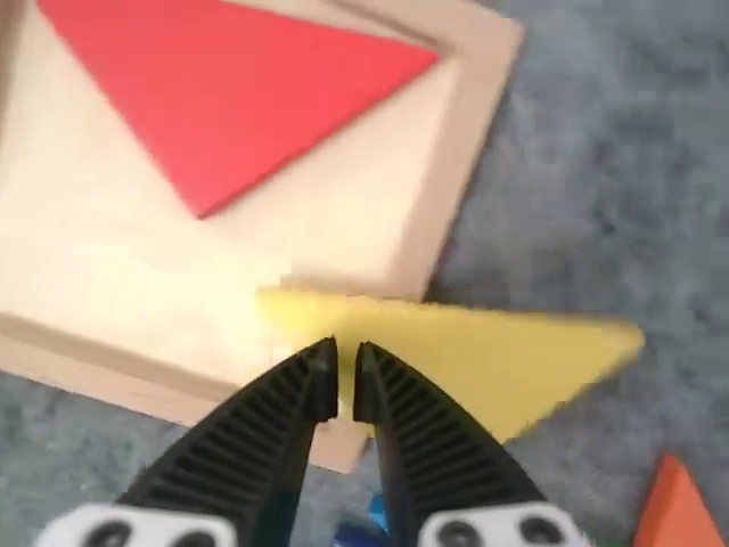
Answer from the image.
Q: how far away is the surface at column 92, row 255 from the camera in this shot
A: Estimated at 0.134 m.
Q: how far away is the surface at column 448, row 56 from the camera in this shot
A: Estimated at 0.123 m.
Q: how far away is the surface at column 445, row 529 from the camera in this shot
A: Estimated at 0.074 m.
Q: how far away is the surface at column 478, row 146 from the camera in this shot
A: Estimated at 0.125 m.
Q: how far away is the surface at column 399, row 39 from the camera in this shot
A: Estimated at 0.121 m.
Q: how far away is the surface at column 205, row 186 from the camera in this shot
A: Estimated at 0.126 m.
